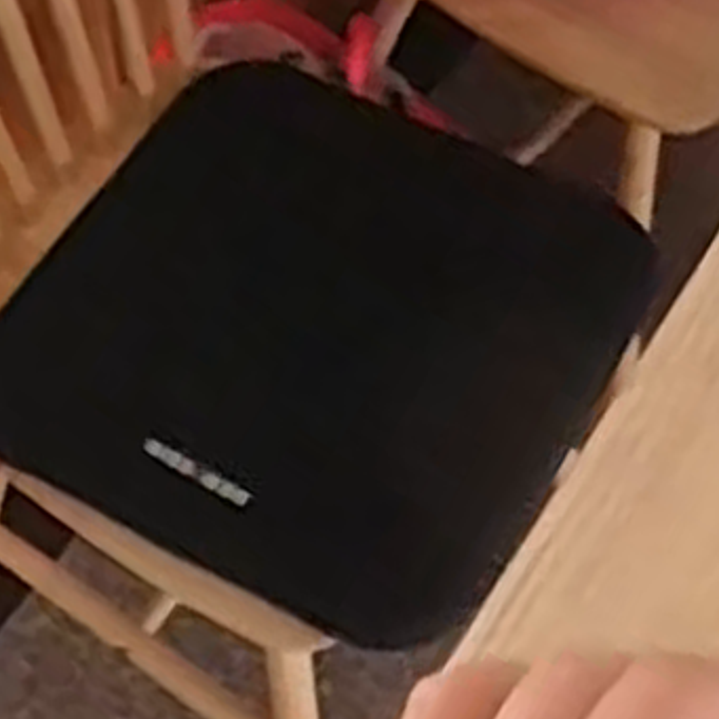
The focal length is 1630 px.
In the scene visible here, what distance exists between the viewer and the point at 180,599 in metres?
1.30

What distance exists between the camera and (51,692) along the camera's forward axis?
1425 millimetres

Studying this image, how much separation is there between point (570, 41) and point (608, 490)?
0.68 m

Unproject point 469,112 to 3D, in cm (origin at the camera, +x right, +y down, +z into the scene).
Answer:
(12.0, -27.0, 177.8)

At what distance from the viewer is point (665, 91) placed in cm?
127.5

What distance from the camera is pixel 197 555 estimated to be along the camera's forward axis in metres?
1.31

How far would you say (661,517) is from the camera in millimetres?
693

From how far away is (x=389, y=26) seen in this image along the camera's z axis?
1444 millimetres

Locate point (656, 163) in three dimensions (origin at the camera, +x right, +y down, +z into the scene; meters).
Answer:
(0.237, -0.157, 1.305)

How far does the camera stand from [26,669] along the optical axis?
1.43 meters

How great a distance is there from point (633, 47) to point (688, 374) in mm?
624

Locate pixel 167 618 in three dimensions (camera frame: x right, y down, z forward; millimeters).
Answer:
(-153, 206, 1303)

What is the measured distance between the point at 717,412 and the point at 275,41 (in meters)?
0.91

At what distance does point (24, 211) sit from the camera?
1.18 meters

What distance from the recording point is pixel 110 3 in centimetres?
115.5
